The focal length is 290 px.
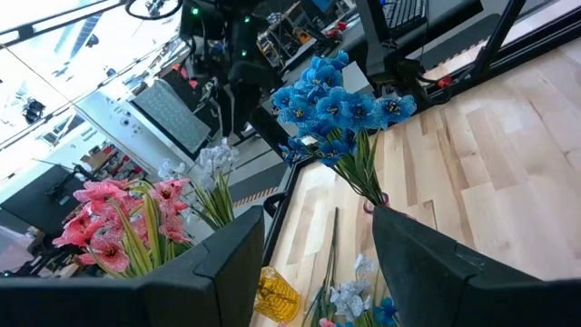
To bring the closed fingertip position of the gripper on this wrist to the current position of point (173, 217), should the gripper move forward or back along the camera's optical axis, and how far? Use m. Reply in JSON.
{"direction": "forward", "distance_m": 0.156}

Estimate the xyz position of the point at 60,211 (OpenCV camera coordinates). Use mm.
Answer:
(-2081, 402, 2600)

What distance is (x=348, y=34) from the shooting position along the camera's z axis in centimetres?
103.2

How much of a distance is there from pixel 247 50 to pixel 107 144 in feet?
17.461

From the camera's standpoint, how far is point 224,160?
17.57 inches

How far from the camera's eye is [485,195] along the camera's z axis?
42.5cm

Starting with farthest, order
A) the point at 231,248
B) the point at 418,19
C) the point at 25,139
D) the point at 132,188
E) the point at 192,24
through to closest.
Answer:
the point at 25,139 > the point at 418,19 > the point at 192,24 > the point at 132,188 > the point at 231,248

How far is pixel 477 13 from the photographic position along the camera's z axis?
0.839m

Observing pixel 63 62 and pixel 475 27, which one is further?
pixel 63 62

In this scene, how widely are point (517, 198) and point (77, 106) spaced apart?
5773 mm

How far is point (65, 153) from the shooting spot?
4530 millimetres

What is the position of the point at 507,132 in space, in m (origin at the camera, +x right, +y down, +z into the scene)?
(0.355, -0.056, 0.481)

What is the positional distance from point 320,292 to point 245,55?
404 millimetres

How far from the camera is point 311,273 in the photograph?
1.770 ft

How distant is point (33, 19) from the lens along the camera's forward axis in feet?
7.932

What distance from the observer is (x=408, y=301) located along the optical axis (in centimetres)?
7.9

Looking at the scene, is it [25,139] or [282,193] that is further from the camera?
[25,139]

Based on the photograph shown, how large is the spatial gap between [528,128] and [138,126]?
18.798 feet

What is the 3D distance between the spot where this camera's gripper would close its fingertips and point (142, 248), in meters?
0.185

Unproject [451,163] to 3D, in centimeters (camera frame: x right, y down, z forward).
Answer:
(27.8, -0.6, 51.3)

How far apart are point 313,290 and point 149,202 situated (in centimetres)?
35.3

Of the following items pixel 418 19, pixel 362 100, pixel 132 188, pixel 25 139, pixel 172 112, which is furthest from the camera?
pixel 172 112

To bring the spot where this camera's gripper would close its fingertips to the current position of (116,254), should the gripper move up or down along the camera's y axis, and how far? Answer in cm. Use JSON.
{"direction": "down", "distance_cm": 5.1}

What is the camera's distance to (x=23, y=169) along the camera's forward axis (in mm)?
4149

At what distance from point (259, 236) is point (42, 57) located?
5.621 metres

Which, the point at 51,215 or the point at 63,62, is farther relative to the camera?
the point at 63,62

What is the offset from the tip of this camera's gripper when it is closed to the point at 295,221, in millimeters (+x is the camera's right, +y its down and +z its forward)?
(-4, 112, 591)
